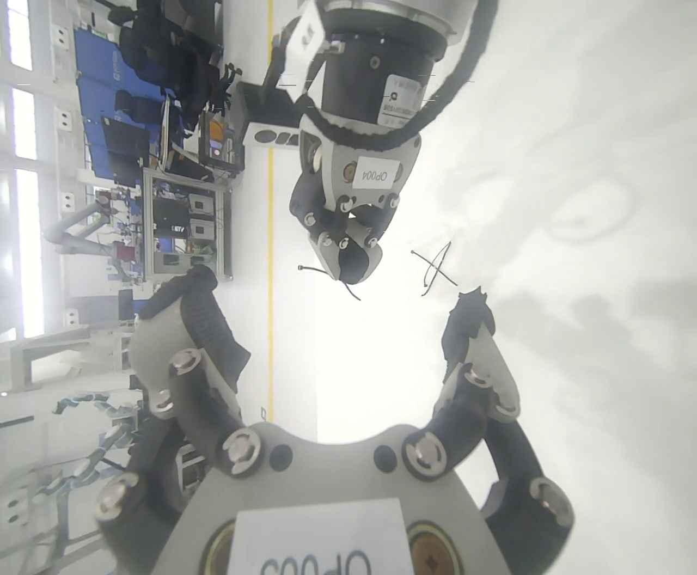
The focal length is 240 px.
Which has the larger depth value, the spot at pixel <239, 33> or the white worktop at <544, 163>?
the spot at pixel <239, 33>
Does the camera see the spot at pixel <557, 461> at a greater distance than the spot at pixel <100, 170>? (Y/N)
N
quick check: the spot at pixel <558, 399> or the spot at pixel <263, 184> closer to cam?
the spot at pixel <558, 399>
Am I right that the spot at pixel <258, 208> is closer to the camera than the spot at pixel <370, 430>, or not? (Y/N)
N
